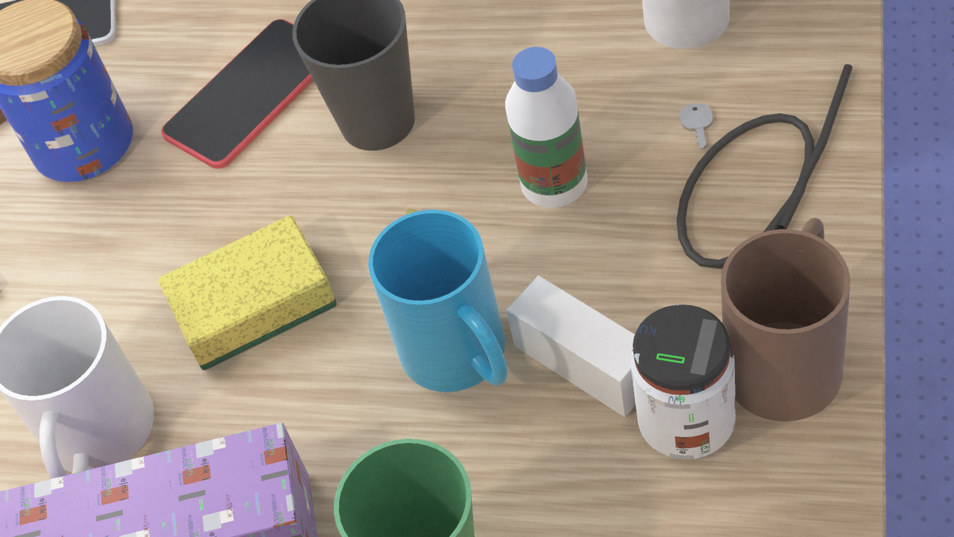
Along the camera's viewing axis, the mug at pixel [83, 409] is 1024 mm out.
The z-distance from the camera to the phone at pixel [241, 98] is 1259 mm.
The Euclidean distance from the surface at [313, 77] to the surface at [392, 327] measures 224 mm.
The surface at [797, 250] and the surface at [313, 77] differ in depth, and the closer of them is the surface at [797, 250].
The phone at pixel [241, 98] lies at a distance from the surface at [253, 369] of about 254 mm.
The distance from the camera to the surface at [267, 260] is 1126 mm.
